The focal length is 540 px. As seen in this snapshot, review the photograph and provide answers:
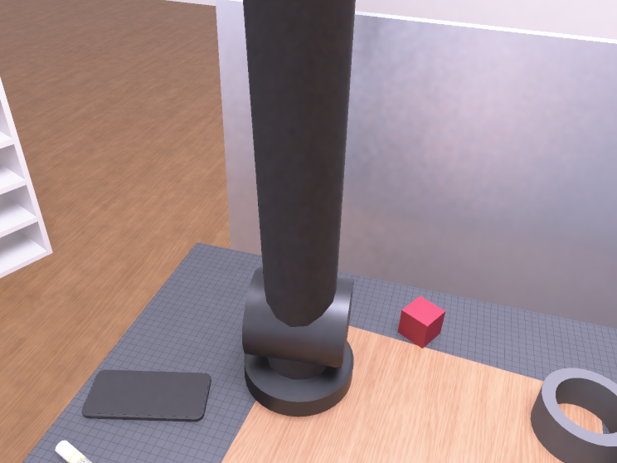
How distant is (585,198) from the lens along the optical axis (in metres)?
0.845

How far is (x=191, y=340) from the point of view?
2.408 feet

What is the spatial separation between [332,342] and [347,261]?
47.2cm

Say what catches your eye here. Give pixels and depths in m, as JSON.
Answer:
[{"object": "battery", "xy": [75, 459], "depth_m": 0.573}, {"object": "block", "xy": [421, 321], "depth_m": 0.715}, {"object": "phone", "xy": [148, 396], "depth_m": 0.648}]

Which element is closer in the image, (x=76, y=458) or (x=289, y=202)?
(x=289, y=202)

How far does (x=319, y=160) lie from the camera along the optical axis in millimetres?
439

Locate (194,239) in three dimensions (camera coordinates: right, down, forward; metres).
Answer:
(-0.423, 0.029, 2.027)

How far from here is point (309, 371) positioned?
0.634m

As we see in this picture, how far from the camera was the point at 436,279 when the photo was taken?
1010 millimetres

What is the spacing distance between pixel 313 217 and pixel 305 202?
0.81 inches

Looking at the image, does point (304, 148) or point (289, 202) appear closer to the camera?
point (304, 148)

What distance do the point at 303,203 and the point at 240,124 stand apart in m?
0.522

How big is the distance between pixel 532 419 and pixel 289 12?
21.11 inches

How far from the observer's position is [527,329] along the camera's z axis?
2.526 feet

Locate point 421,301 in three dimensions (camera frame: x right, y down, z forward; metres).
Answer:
(0.156, 0.097, 0.747)

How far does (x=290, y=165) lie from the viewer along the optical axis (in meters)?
0.439

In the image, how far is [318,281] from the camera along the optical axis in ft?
1.777

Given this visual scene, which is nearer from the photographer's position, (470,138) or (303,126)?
(303,126)
